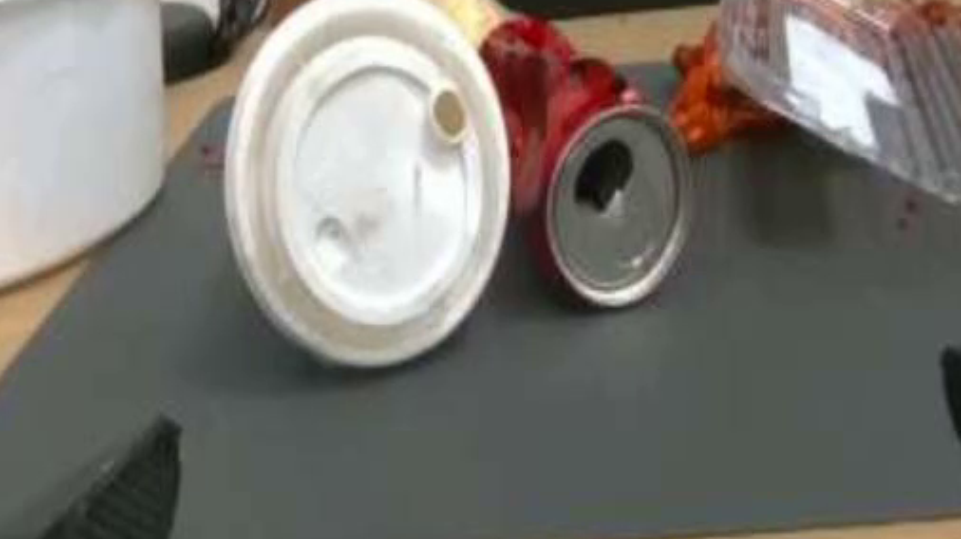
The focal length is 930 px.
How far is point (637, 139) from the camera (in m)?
0.308
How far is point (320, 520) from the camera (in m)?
0.239
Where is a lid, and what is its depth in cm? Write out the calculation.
Location: (367, 156)
Edges: (225, 176), (508, 176)
Apparent size = 508 − 225 = 283 px
Actual size ≈ 8.7 cm
Distance = focal length × actual size ÷ apparent size = 930 × 8.7 ÷ 283 = 28.6 cm
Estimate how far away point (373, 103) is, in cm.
27.7
